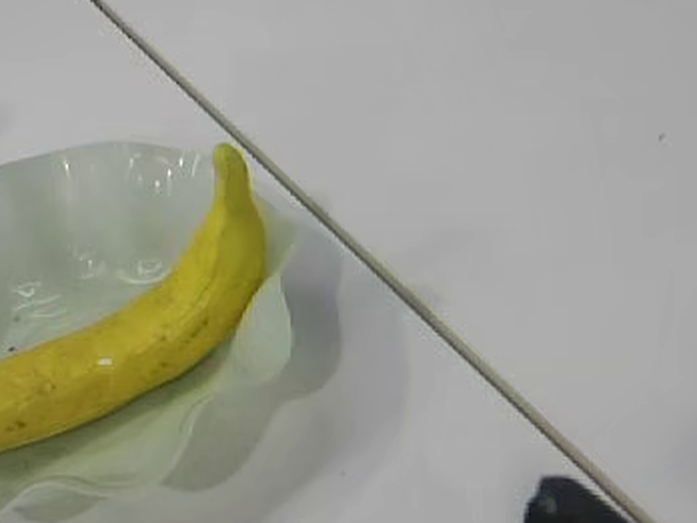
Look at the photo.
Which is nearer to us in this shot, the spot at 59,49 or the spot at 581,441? the spot at 581,441
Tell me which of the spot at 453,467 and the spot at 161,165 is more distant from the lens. the spot at 161,165
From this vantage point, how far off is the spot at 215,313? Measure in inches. approximately 17.8 inches
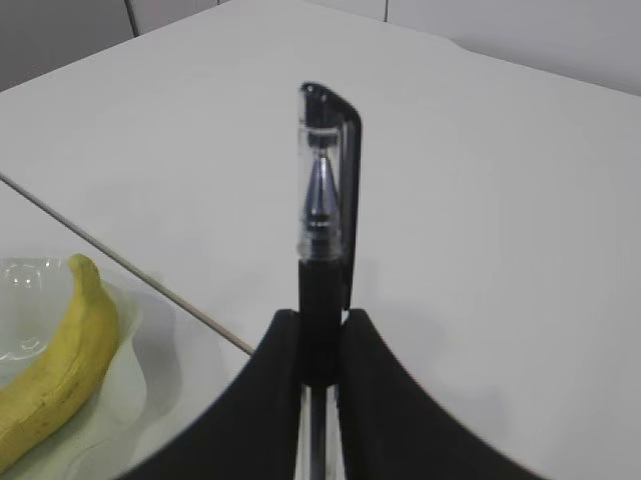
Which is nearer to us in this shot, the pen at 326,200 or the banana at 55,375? the pen
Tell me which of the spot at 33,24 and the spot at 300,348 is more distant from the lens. the spot at 33,24
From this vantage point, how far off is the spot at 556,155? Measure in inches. approximately 21.3 inches
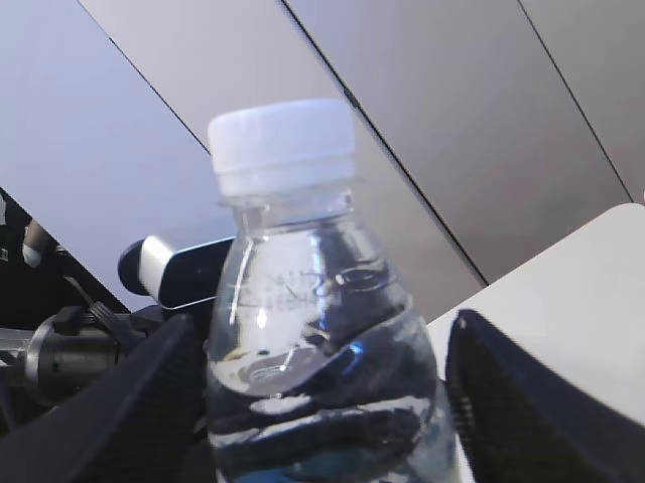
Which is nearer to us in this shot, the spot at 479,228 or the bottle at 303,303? the bottle at 303,303
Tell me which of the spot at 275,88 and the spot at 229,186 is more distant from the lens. the spot at 275,88
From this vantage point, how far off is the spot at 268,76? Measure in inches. approximately 46.1 inches
